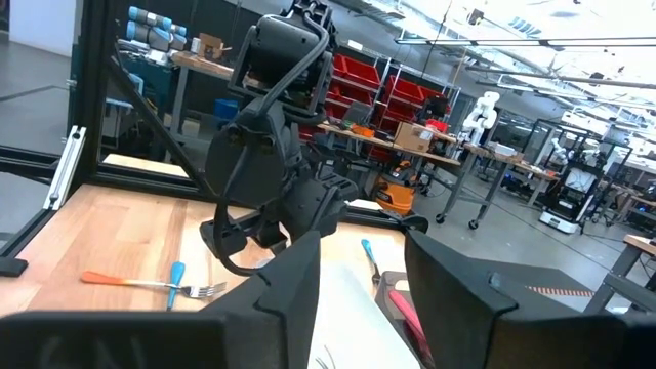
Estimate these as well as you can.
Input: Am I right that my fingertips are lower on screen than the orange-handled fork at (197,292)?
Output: No.
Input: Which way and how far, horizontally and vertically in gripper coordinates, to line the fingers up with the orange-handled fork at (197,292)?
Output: To center the orange-handled fork at (197,292) on the tool axis, the gripper moves 18.6 centimeters to the left and 23.1 centimeters down.
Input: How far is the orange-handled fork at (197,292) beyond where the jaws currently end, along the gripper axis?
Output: Looks like 26.4 centimeters.
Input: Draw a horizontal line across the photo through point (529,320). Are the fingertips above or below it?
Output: The fingertips appear above point (529,320) in the photo.
